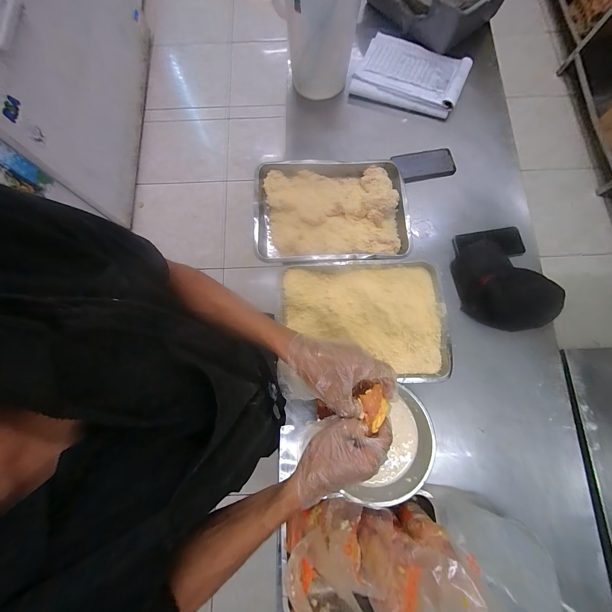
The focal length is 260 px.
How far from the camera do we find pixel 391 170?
690 millimetres

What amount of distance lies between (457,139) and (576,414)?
30.32 inches

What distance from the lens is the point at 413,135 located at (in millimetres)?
757

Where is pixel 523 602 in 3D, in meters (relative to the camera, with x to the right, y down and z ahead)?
(0.324, 0.441, 0.387)

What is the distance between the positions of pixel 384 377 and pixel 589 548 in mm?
685

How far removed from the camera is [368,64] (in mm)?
824

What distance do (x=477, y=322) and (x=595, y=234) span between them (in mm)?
1827

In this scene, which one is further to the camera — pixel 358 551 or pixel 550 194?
pixel 550 194

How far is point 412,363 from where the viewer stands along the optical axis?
0.584 meters

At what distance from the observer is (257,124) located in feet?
6.349

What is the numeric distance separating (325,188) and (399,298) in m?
0.356

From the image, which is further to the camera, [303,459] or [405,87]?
[405,87]

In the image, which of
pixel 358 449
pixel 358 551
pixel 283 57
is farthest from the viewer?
pixel 283 57

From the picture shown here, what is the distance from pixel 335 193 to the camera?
2.288ft

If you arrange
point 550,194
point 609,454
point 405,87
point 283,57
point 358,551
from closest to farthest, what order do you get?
1. point 358,551
2. point 609,454
3. point 405,87
4. point 550,194
5. point 283,57

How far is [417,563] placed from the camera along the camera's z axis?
406 millimetres

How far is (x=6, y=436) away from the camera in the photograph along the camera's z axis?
0.150m

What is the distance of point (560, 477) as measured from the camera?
579 mm

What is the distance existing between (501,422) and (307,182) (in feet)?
2.445

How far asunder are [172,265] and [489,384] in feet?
2.332

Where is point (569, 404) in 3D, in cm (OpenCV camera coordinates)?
(60.4, 22.6, 59.5)

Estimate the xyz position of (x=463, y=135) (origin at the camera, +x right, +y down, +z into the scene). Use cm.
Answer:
(46.1, -49.9, 76.2)

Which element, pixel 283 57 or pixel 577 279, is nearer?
pixel 577 279
